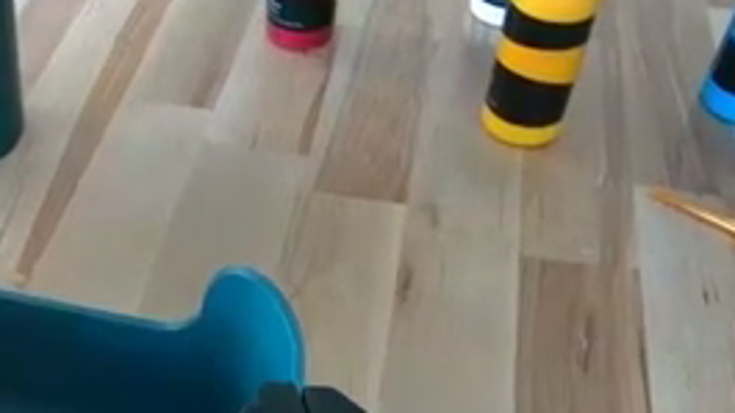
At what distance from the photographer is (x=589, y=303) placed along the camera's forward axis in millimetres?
339

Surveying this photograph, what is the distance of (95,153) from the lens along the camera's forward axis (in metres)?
0.376

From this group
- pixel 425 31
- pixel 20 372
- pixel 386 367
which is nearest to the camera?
pixel 20 372

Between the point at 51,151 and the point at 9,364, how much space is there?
0.136 m

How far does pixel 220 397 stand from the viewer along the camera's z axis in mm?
253

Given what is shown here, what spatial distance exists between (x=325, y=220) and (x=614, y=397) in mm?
124

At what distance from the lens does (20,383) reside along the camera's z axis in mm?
269

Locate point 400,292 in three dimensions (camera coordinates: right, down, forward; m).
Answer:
(0.011, 0.032, 0.334)

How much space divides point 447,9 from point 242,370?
0.940 feet

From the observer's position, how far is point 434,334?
0.321m

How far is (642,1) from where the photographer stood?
49.4 cm

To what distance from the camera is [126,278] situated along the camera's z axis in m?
0.326

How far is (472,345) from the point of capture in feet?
1.048

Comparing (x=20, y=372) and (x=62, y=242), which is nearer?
(x=20, y=372)

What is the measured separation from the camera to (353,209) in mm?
364

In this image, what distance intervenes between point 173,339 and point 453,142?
18.8cm

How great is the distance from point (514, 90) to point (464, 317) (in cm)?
10.6

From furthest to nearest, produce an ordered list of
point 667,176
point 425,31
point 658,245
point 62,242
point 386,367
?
point 425,31 → point 667,176 → point 658,245 → point 62,242 → point 386,367

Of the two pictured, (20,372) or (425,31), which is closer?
(20,372)

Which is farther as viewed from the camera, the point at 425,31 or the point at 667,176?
the point at 425,31

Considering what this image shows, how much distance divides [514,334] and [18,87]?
22.4cm

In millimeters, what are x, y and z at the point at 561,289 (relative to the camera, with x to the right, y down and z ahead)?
(69, 31, 342)

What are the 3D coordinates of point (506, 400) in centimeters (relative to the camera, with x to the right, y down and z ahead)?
(4.5, 6.4, 30.3)
